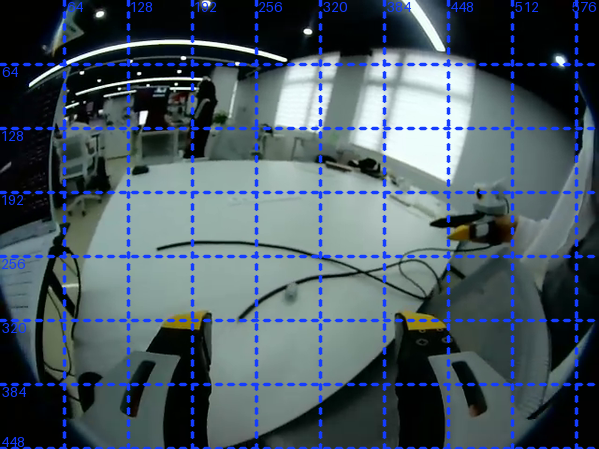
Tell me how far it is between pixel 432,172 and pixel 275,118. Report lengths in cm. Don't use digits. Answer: Three hundred fifty-five centimetres
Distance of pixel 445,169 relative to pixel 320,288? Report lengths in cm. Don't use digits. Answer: Two hundred thirty-seven centimetres
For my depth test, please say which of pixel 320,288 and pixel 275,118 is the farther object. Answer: Pixel 275,118
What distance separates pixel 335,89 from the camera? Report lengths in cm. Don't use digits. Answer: Two hundred seventy-five centimetres
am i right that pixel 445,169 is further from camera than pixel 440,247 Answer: Yes
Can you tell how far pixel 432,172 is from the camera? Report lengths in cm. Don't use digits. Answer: One hundred ninety-nine centimetres
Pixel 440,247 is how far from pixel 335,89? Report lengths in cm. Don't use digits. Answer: Three hundred nineteen centimetres
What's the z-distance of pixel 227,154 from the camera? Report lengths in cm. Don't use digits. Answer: One hundred forty-eight centimetres
